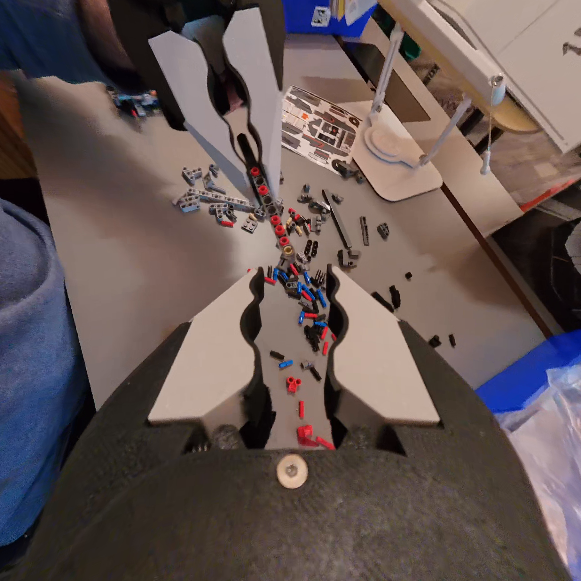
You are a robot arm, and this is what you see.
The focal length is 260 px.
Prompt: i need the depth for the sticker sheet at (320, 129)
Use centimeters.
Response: about 45 cm

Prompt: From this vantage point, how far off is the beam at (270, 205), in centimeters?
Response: about 16 cm

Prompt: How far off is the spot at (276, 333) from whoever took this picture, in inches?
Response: about 12 in

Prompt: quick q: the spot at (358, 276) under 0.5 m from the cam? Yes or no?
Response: yes

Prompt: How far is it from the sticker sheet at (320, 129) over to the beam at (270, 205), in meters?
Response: about 0.37 m

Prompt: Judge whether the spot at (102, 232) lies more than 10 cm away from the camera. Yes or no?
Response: yes

